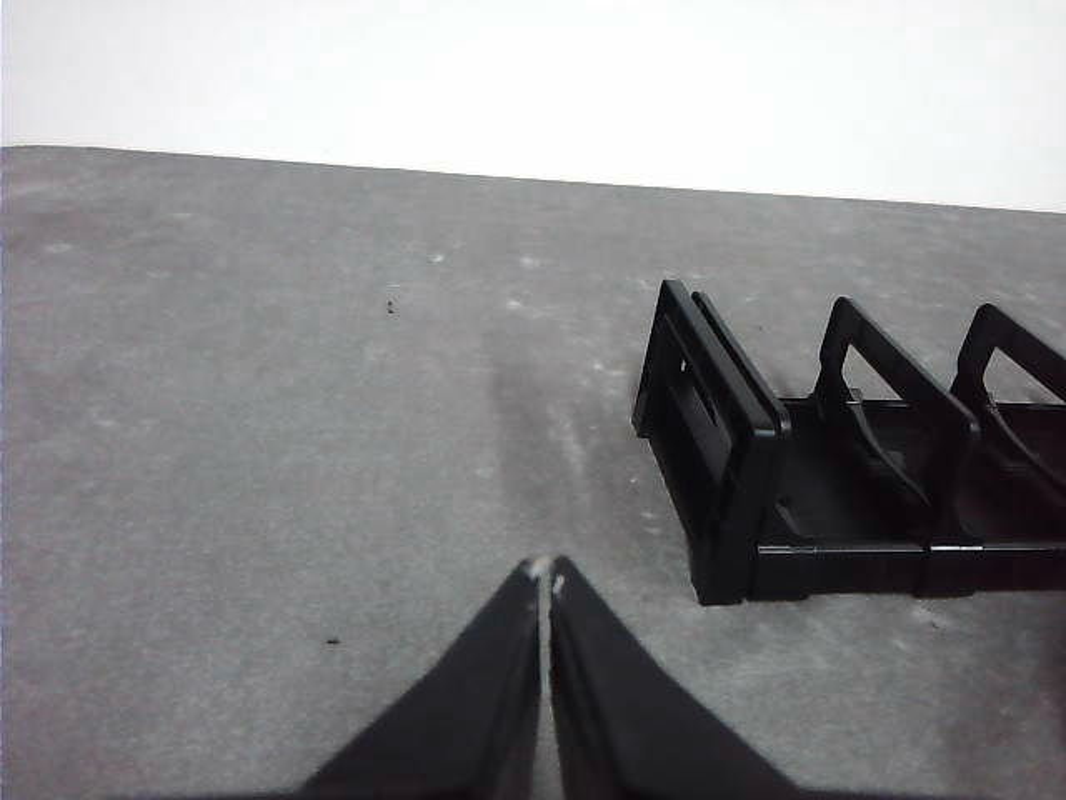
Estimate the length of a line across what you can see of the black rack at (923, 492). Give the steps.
Actual size ≈ 12.7 cm
Edge pixels: (849, 300), (849, 590)
Size in the image = 590 - 300 = 290 px
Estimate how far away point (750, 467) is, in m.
0.249
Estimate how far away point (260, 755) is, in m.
0.217
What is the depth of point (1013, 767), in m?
0.237
